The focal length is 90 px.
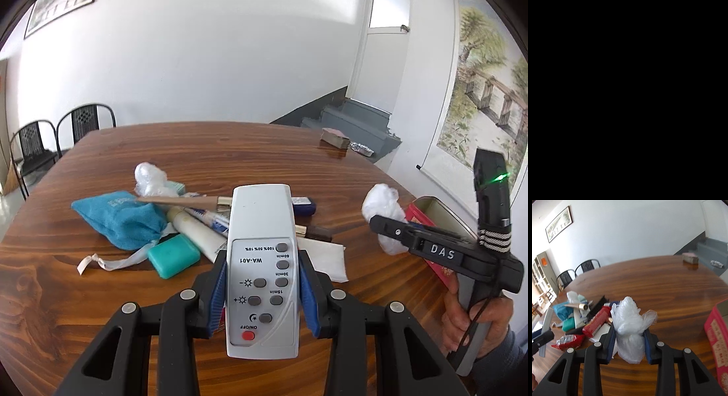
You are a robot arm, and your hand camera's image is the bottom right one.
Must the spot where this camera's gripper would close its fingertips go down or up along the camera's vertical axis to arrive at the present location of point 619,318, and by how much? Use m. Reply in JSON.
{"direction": "up", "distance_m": 0.019}

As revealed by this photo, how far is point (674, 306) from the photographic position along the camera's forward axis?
0.731ft

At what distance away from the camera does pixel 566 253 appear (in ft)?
6.005

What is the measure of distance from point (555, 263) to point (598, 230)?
1.812 m

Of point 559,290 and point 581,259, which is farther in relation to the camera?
point 559,290

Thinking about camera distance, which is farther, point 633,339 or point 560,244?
point 560,244

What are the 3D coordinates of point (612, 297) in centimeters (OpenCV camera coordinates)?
(-6.3, -0.2, 32.2)

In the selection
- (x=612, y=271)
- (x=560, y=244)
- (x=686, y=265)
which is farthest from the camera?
(x=560, y=244)

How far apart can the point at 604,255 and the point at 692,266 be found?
1831 millimetres

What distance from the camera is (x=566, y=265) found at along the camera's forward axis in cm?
206.5

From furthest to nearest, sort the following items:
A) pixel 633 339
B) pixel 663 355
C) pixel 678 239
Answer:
pixel 678 239 → pixel 633 339 → pixel 663 355

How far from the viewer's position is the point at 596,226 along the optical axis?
1.391m

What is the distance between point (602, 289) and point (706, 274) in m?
0.485

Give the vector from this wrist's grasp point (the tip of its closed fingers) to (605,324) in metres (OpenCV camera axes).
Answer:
(-0.057, 0.018, 0.081)

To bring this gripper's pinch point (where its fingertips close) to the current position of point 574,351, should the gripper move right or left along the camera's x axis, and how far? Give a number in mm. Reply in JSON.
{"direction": "left", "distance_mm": 47}

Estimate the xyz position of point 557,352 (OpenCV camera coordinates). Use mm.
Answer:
(-209, 155, 170)

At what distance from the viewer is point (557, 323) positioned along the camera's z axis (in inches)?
10.69

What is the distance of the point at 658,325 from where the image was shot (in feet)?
0.629

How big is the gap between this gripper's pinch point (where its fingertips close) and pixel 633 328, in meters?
0.032

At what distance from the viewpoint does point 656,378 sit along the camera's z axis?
10.4cm

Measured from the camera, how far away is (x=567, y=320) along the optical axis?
248 millimetres

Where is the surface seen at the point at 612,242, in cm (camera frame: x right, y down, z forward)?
(-33.7, -112.8, 160.9)

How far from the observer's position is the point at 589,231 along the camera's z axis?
1466mm

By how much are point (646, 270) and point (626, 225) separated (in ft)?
5.064

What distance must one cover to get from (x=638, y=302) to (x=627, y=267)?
339 millimetres

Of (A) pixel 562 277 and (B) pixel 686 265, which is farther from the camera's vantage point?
(A) pixel 562 277

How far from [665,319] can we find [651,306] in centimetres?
5.7
